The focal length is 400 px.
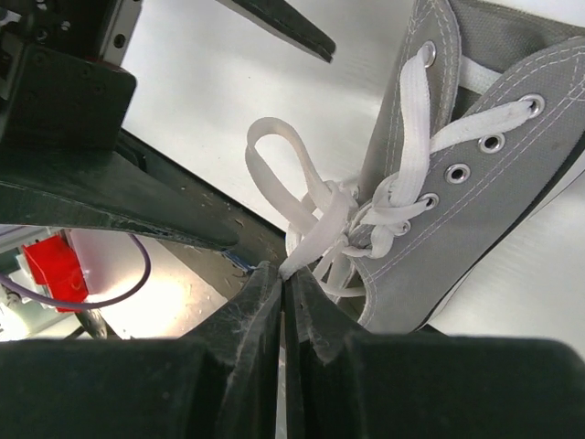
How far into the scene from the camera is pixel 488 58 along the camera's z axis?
13.8 centimetres

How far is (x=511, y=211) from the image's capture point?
162 millimetres

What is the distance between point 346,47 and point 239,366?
0.203 metres

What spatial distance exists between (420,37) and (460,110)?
3.2cm

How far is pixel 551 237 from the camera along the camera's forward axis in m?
0.185

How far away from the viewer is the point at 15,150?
5.45 inches

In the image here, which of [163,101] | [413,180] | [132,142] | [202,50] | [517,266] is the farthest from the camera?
[132,142]

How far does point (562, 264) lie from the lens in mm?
187

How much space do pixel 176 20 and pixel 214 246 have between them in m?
0.248

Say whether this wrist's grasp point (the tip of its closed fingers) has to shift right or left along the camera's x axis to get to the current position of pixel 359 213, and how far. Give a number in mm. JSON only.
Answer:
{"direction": "right", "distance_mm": 31}

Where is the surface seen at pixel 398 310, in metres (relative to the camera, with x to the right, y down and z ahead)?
(0.056, 0.048, 0.206)

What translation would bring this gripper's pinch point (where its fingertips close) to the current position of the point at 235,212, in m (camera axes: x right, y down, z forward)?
(-0.050, -0.024, 0.216)

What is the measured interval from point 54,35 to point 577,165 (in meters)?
0.205

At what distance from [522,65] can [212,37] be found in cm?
23.3

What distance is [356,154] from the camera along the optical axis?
0.808 ft

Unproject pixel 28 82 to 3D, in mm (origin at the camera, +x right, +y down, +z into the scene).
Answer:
(-94, -48, 138)

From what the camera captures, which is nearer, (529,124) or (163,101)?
(529,124)

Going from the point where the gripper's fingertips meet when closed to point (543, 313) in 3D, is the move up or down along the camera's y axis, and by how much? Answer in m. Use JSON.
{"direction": "down", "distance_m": 0.031}

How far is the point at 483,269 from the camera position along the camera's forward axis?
0.217 meters

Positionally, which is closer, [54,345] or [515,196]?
[54,345]

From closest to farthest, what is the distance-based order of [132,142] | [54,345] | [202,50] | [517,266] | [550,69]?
[54,345]
[550,69]
[517,266]
[202,50]
[132,142]

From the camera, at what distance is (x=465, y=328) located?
24.1cm

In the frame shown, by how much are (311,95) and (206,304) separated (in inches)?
12.81

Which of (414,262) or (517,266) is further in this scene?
(517,266)

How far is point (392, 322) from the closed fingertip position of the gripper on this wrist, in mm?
96

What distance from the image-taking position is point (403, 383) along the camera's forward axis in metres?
0.031

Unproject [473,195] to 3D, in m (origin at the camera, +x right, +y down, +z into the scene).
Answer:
(0.073, -0.010, 0.158)
